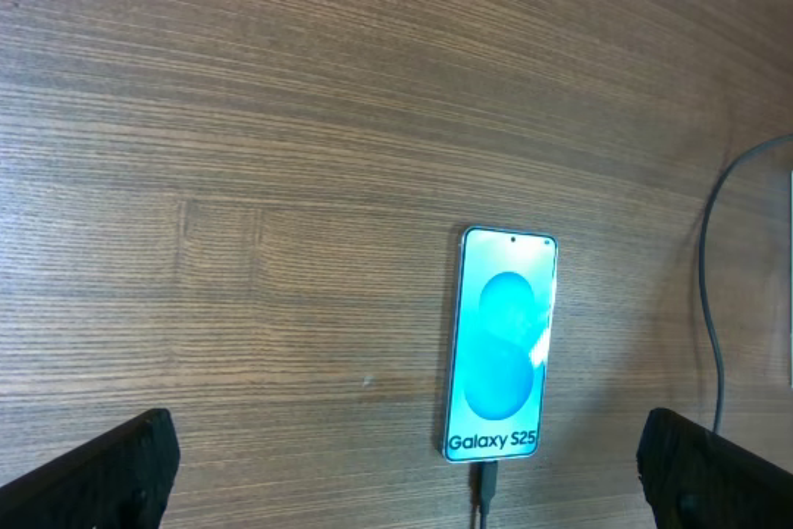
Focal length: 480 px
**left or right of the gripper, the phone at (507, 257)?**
Right

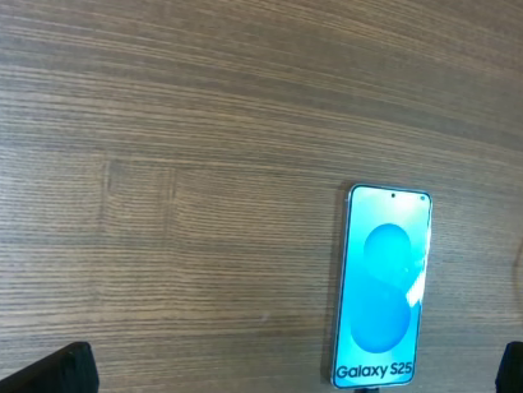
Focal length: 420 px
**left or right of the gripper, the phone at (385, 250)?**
Right

